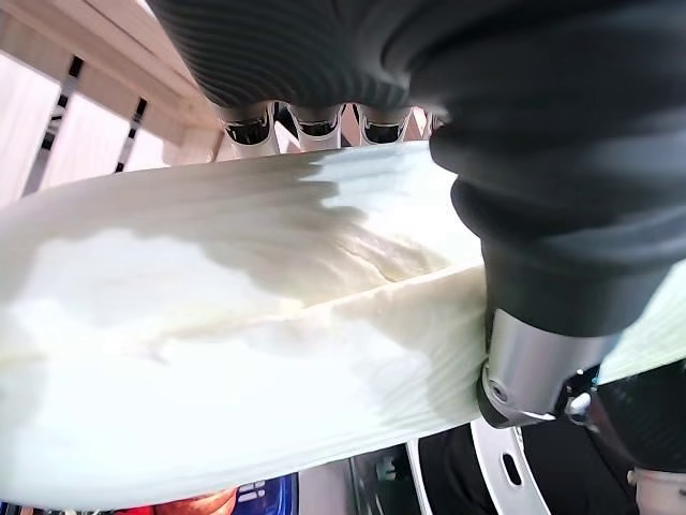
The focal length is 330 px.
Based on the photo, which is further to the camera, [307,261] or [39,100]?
[39,100]

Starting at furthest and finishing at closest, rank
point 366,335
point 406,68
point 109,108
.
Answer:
1. point 109,108
2. point 366,335
3. point 406,68

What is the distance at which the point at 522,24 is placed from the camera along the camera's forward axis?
45 mm

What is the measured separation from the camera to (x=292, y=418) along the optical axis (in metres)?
0.088

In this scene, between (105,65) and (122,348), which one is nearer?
(122,348)

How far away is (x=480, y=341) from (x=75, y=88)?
506mm

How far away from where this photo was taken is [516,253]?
2.61 inches

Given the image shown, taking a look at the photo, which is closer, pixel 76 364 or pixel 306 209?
pixel 76 364

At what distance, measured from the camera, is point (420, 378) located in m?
0.095

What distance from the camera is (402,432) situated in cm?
10.3

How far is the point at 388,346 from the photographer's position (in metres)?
0.085

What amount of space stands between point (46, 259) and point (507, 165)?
0.113 metres

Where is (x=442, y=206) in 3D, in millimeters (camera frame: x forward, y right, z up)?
(97, 26, 20)

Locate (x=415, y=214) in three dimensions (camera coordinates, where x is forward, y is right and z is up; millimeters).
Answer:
(96, 19, 18)

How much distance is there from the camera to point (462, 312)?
0.087 m

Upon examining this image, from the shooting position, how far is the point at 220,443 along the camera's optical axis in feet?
0.285

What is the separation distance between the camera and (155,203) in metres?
0.095

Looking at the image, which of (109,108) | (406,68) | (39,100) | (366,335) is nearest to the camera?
(406,68)

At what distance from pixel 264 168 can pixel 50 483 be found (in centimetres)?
10.1

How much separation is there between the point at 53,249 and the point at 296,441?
8.4 cm

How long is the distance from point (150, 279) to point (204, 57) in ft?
0.182

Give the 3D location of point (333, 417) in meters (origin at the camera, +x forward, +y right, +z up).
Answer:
(0.091, -0.005, -0.038)

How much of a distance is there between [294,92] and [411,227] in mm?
47
